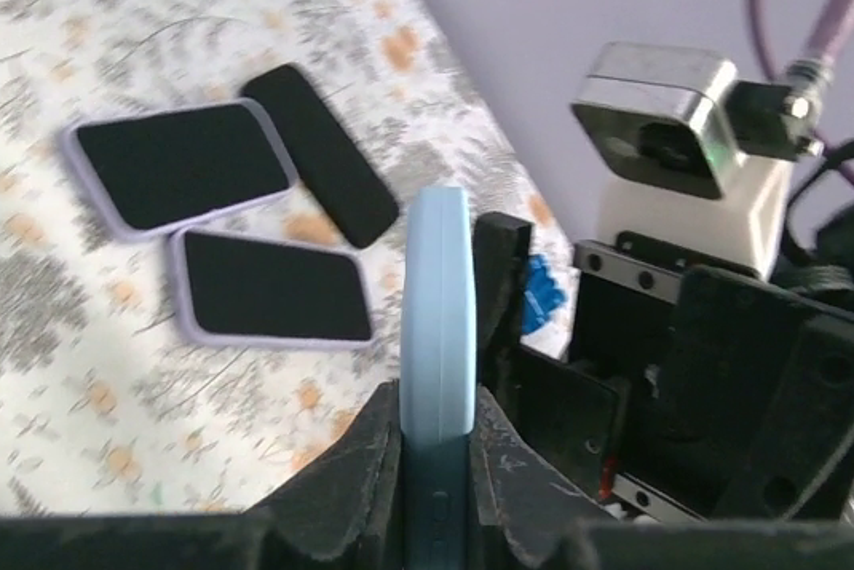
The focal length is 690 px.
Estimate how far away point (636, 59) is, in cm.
19.2
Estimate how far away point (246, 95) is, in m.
0.501
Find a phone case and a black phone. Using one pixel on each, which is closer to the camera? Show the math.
Phone case: pixel (71, 150), depth ≈ 38.2 cm
Black phone: pixel (339, 178), depth ≈ 53.9 cm
Depths: 38.2 < 53.9
Closer to the camera: phone case
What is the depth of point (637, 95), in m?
0.186
